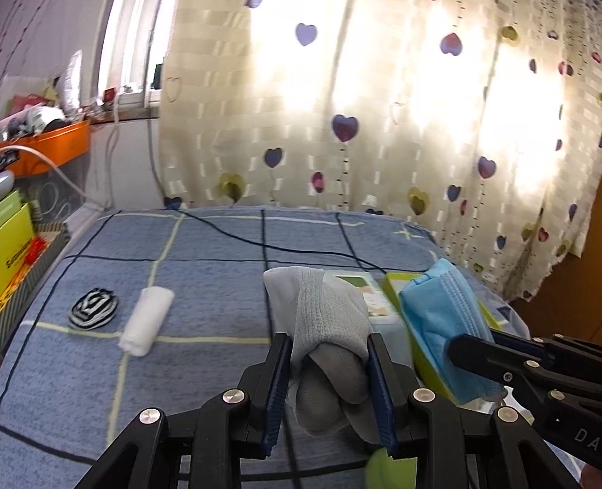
Estimate the true distance between the heart-patterned curtain at (x=396, y=112) and the white roll at (x=146, y=327). I need it in centimeters.
Approximately 59.0 cm.
Tell me the distance between the striped sock ball at (x=93, y=308) and the spot at pixel (x=369, y=270). I need it in centimeters.
Approximately 42.8 cm.
How much distance separates the camera from the striped sock ball at (x=93, y=308), in centimeters?
Approximately 27.0 cm.
Relative to the camera, is the heart-patterned curtain at (x=396, y=112) nearer than the spot at pixel (x=466, y=202)?
Yes.
Quick one: depth of the spot at pixel (x=449, y=278), in centimeters?
Approximately 13.2 cm.
